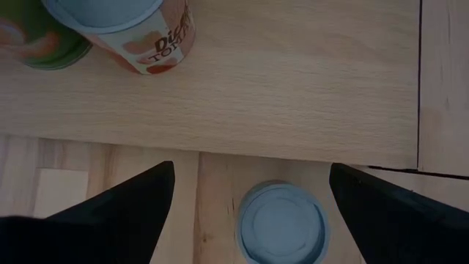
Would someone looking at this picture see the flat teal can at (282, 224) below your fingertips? Yes.
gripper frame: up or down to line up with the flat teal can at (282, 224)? Move the gripper down.
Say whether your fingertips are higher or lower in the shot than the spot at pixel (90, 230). In the shot, the fingertips appear higher than the spot at pixel (90, 230).
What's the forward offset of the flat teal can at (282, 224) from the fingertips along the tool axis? The flat teal can at (282, 224) is 2in ahead.
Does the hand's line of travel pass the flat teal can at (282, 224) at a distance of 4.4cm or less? No
